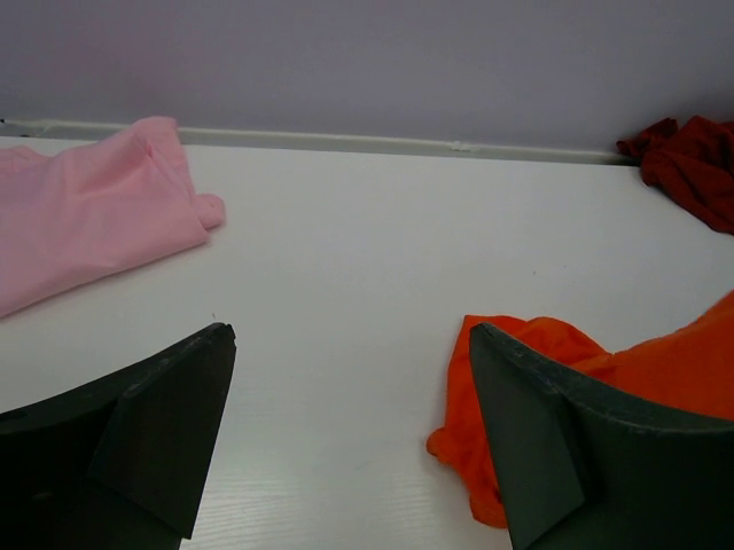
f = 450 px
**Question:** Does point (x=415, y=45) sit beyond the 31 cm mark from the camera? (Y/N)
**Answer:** Y.

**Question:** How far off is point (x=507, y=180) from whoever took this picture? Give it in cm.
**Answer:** About 61 cm.

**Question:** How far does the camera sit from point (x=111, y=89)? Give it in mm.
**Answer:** About 528 mm.

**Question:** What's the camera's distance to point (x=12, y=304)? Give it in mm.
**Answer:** About 398 mm.

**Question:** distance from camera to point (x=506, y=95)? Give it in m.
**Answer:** About 0.59 m.

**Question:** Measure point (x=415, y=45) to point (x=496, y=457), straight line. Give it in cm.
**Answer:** About 51 cm.

